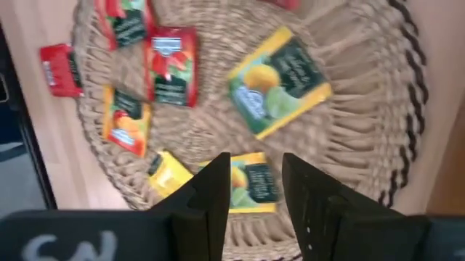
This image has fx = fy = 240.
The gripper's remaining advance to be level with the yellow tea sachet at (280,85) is 0.104 meters.
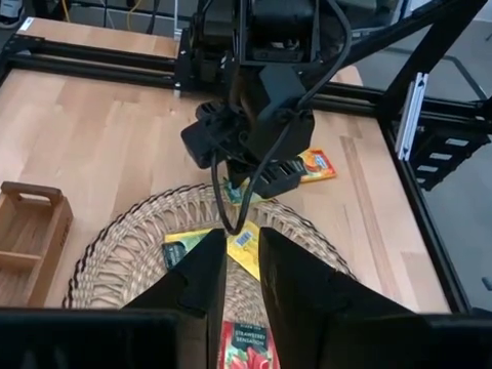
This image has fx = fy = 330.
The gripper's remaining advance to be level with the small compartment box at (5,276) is 0.229 meters.
